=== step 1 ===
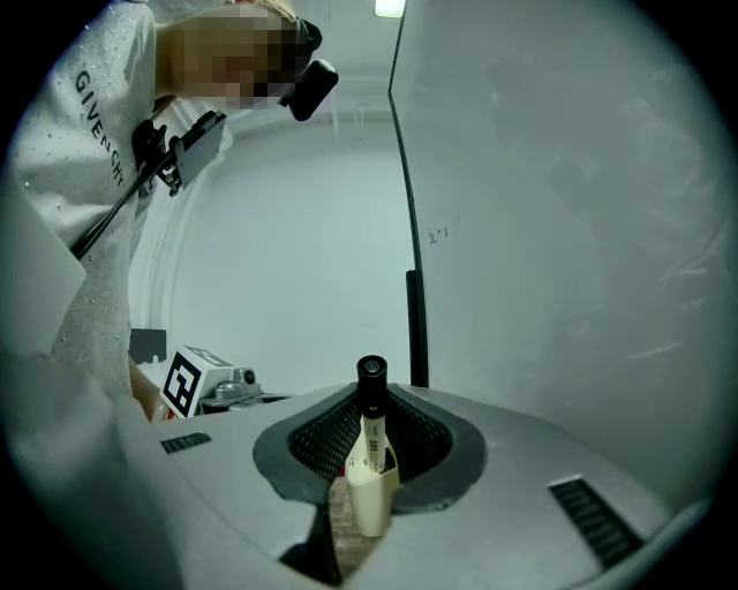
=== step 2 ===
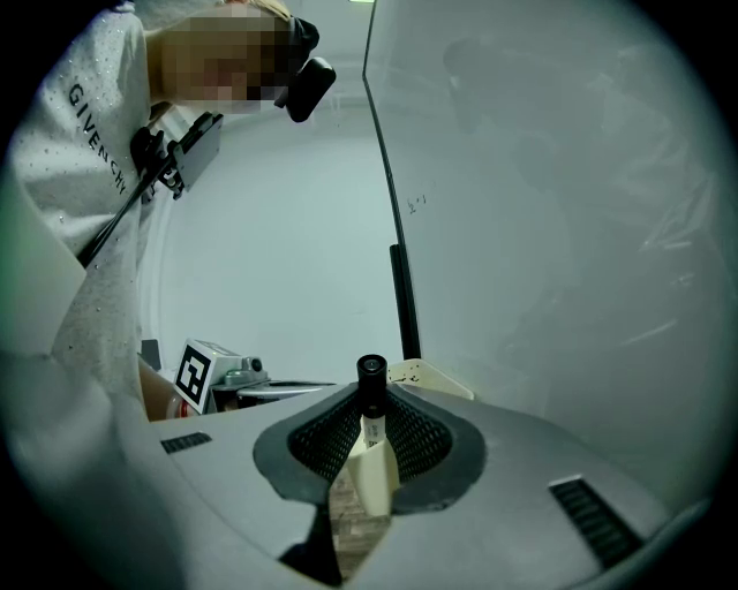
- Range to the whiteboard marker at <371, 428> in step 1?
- About 0.10 m.
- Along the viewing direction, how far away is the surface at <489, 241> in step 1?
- I'd say 0.11 m.
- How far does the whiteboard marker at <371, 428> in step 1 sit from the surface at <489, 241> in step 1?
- Roughly 0.16 m.
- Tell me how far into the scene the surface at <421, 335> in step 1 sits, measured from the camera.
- Roughly 0.24 m from the viewpoint.
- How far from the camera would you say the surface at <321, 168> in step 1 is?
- Somewhere near 1.56 m.
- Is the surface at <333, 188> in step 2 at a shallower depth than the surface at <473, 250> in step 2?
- No.
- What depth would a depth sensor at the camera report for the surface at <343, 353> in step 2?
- The camera is 1.32 m from the surface at <343, 353> in step 2.
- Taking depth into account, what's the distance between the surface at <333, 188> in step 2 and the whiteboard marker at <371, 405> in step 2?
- Estimated: 1.67 m.
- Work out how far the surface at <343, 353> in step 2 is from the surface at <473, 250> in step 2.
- Somewhere around 1.34 m.
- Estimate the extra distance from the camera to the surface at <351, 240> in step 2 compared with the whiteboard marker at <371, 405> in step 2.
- The surface at <351, 240> in step 2 is 1.29 m farther back.
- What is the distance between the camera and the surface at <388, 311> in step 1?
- Maybe 1.38 m.
